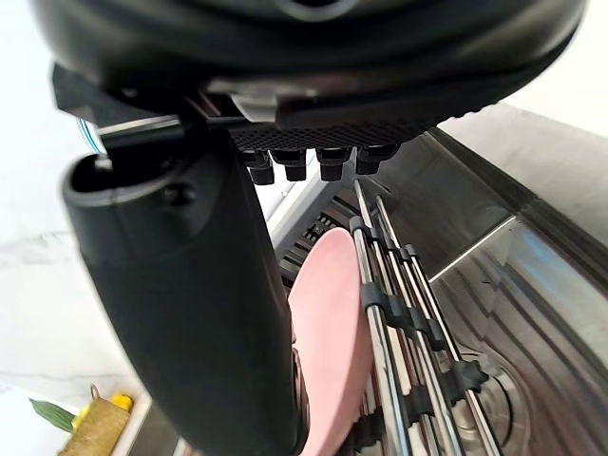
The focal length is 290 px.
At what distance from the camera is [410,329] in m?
0.144

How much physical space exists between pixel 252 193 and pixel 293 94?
0.078 ft

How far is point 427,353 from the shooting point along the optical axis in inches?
5.15

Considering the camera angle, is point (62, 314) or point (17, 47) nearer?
point (17, 47)

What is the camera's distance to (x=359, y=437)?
12.9 cm

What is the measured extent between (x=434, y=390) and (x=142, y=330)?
0.113 m

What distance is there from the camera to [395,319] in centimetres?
14.7

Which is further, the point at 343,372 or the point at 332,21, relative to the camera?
the point at 343,372

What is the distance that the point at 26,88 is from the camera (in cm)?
39.8

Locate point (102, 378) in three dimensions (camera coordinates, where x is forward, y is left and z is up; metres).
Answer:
(0.791, 0.564, -0.400)

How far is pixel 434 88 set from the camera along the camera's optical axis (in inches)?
2.06

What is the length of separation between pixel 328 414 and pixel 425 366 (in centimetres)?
5.2

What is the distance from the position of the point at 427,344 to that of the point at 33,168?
0.626 metres

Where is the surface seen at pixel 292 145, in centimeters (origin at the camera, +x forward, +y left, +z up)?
(7.8, 0.4, 2.3)

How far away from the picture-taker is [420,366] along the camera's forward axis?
0.414ft

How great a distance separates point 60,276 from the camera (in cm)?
59.9

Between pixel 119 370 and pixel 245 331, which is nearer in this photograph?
pixel 245 331

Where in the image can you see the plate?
[332,322]
